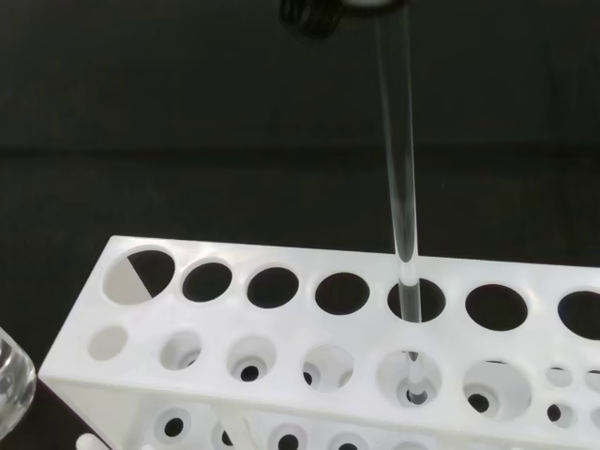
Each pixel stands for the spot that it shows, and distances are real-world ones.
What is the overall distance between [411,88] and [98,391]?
1.048ft

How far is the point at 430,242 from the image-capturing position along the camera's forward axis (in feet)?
1.132

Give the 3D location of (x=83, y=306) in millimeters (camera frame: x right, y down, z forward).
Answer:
(-91, 33, 239)

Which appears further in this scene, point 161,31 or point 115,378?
point 161,31

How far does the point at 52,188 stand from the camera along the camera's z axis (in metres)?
0.429

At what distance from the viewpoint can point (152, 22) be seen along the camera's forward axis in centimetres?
57.7

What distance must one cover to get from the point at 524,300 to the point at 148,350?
0.466 ft

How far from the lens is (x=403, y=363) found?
207 mm

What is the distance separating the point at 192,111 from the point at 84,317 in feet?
0.882

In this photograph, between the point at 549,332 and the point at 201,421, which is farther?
the point at 201,421

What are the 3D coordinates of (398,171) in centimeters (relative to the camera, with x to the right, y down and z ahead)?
(6.4, -3.7, 38.4)

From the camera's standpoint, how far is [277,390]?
20.2cm

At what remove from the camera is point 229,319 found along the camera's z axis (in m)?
0.224

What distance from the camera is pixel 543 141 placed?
38.8cm

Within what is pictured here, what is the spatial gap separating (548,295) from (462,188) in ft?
0.550

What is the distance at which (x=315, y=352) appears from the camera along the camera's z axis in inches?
8.44

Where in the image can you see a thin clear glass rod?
(400,187)

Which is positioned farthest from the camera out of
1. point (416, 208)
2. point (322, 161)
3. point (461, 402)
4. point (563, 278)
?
point (322, 161)
